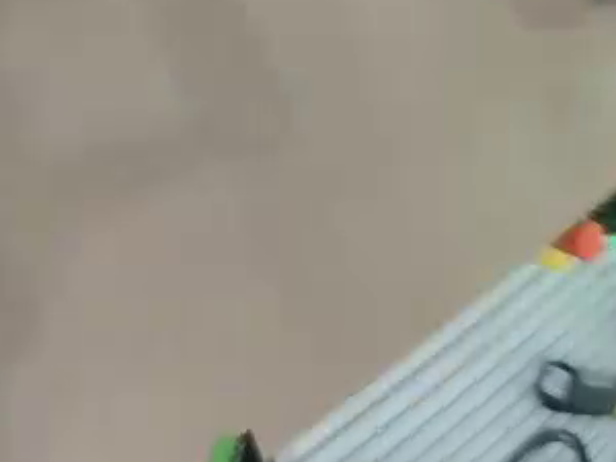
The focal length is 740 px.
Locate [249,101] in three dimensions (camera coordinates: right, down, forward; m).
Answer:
(-0.033, -0.070, 0.404)

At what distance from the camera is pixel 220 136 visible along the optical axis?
0.401 meters

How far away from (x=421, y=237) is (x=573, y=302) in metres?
0.370

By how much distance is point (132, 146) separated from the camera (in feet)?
1.243

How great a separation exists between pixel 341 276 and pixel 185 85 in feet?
0.505

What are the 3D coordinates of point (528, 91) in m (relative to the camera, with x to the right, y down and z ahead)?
(0.155, -0.098, 0.501)

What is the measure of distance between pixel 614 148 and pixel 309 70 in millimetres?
288

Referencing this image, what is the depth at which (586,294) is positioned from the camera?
2.561 feet

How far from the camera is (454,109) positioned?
472 millimetres

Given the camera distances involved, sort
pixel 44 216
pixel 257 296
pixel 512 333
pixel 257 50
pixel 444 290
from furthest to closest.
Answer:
pixel 512 333
pixel 444 290
pixel 257 296
pixel 257 50
pixel 44 216

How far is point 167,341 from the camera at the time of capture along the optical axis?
0.413 metres

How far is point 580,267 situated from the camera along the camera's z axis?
0.766 m

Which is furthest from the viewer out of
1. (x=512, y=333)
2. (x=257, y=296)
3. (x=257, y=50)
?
(x=512, y=333)

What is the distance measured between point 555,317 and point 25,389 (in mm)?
570

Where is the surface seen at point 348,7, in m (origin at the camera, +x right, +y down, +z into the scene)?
(0.022, -0.130, 0.419)

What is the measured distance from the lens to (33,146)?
35.5 centimetres

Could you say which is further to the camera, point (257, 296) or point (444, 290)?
point (444, 290)

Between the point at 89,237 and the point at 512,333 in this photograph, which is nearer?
the point at 89,237

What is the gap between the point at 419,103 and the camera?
0.458m

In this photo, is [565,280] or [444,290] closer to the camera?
[444,290]

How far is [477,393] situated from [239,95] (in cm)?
46.4

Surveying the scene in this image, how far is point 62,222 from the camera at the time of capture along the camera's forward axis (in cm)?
37.0

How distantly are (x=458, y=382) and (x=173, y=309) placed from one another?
0.398m
